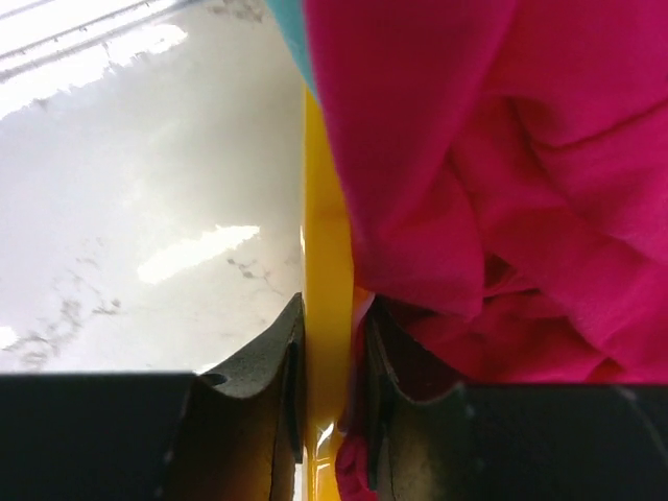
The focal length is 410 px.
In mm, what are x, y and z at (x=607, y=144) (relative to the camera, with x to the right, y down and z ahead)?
(84, -34, 126)

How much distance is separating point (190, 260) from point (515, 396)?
160 mm

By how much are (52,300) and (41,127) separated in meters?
0.070

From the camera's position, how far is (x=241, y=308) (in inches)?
7.49

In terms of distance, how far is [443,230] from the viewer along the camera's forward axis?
12.2cm

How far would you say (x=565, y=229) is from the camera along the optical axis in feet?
0.489

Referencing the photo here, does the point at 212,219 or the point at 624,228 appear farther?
the point at 212,219

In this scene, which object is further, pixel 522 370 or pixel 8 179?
pixel 522 370

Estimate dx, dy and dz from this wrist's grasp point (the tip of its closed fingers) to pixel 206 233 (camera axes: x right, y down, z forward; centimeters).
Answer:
(-5.3, -2.6, 1.9)

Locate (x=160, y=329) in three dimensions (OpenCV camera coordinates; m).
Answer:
(-0.082, 0.035, 0.185)

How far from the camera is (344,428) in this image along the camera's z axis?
4.65 inches

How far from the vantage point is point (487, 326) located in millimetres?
165

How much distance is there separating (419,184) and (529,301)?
8.4 centimetres

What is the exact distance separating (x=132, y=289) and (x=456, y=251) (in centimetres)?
13.3

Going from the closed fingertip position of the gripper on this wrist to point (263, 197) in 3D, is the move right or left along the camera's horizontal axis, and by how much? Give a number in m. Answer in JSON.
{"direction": "left", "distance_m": 0.030}

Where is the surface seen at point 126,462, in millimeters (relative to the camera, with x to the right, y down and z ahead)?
(-16, 16, 30)

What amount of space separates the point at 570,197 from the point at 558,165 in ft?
0.046

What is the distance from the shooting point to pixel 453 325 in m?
0.160

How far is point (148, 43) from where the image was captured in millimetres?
132

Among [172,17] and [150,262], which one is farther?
[150,262]

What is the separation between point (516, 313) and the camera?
0.542 feet

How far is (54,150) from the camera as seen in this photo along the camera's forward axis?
0.459 ft

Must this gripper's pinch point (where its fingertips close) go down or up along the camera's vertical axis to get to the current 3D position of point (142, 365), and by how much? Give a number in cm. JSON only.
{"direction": "down", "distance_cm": 3.5}

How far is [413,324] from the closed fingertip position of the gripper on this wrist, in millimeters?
32

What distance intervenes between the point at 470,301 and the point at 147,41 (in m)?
0.137
